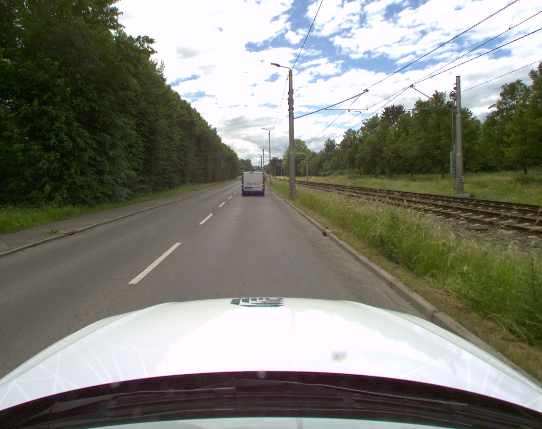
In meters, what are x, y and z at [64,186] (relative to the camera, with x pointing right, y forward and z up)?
(-9.51, 14.27, 1.26)

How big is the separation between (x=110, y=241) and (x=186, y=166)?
1307 inches

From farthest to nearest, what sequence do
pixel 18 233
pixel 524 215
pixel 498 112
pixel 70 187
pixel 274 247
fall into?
pixel 498 112 → pixel 70 187 → pixel 524 215 → pixel 18 233 → pixel 274 247

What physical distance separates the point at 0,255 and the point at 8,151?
1031cm

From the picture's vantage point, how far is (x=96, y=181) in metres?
17.1

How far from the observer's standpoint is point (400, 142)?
4413 cm

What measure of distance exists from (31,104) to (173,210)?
843 centimetres

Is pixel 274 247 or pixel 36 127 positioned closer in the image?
pixel 274 247

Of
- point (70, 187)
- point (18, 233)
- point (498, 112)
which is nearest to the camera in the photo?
point (18, 233)

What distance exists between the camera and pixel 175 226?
10.3 metres

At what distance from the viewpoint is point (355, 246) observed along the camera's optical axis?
675 cm

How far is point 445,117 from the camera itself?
37468 millimetres

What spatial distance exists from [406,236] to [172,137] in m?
30.1

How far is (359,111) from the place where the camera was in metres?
21.8

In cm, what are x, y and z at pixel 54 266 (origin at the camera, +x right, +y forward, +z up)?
(-399, 585, -93)

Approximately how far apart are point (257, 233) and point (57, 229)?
254 inches

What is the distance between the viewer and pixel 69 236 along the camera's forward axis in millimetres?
9287

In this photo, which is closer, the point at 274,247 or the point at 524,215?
the point at 274,247

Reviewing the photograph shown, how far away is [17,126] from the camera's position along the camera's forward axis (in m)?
12.7

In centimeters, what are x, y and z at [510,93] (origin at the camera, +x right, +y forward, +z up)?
(2641, 3606, 1323)

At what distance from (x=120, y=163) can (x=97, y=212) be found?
4.84 m

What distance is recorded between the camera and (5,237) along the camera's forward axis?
8.73 metres

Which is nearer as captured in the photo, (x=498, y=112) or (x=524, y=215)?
(x=524, y=215)
